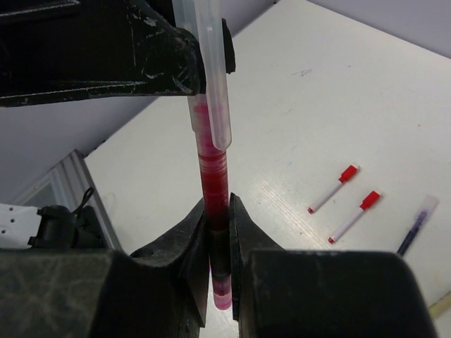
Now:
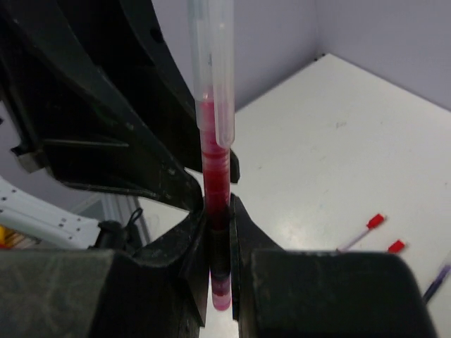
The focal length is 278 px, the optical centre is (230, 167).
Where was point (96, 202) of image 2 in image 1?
[45, 187]
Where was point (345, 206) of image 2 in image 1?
[316, 161]
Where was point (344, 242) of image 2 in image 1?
[317, 200]
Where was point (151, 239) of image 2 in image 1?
[111, 221]
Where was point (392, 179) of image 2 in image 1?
[364, 127]
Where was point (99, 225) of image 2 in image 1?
[38, 213]
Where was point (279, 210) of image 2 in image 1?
[245, 173]
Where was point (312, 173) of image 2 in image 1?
[278, 129]
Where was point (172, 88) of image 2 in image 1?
moved
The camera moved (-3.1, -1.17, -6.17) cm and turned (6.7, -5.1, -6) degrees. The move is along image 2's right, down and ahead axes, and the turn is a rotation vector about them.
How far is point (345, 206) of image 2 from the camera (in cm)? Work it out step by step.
Same point in image 1: (316, 161)
Lens distortion: small
Without the rotation = (316, 161) rotated by (-6.7, 5.1, 6) degrees = (343, 205)
Shift in x = 343 − 345 = -2 px, too small to triangulate
Depth ≈ 52.9 cm
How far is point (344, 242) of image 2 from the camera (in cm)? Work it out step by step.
Same point in image 1: (317, 200)
Lens distortion: small
Without the rotation = (317, 200) rotated by (-6.7, 5.1, 6) degrees = (341, 246)
Shift in y = 246 − 242 = 4 px, too small to triangulate
Depth ≈ 49.2 cm
